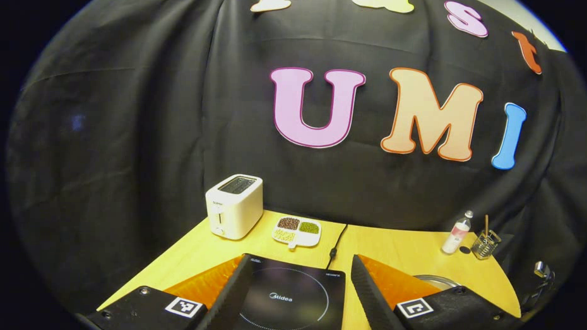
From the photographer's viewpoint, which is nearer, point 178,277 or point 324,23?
point 178,277

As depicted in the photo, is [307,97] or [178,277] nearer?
[178,277]

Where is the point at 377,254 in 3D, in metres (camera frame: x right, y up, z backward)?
(0.257, -0.312, -0.523)

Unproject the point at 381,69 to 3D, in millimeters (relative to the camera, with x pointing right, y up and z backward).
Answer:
(266, 339, -514)

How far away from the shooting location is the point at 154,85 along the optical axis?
0.527 metres

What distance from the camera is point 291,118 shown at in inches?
25.39

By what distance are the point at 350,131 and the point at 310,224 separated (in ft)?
1.222

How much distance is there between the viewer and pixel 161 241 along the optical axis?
647 mm

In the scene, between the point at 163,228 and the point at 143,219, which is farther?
the point at 163,228

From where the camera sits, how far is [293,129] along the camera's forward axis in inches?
25.75

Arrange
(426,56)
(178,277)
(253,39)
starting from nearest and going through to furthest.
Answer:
1. (178,277)
2. (426,56)
3. (253,39)

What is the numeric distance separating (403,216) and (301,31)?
2.713 feet

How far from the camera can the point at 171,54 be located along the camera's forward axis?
1.771ft

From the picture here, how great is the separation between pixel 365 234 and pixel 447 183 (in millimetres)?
362

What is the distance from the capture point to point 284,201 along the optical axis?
73.6cm

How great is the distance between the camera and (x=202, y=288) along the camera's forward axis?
0.085 m

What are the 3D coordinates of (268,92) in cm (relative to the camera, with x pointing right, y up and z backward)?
(-8.7, 28.1, -64.4)

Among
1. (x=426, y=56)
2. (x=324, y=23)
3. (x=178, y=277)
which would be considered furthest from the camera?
(x=324, y=23)

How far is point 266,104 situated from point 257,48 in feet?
0.826

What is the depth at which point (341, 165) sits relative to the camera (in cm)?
64.3

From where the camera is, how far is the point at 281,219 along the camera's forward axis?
2.183 feet

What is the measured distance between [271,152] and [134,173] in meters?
0.499

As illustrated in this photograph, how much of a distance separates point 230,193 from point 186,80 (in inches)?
20.35
